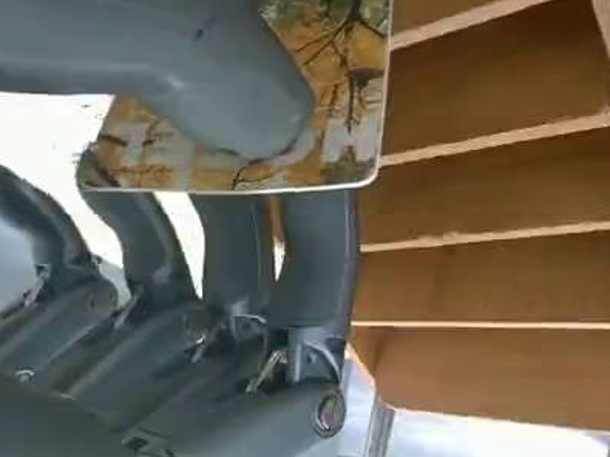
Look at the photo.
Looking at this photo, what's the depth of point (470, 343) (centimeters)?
19.7

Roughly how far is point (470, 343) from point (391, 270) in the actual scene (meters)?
0.032

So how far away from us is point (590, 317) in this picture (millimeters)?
153

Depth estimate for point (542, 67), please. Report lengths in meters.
0.137

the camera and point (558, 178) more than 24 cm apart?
no

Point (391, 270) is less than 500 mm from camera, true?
yes

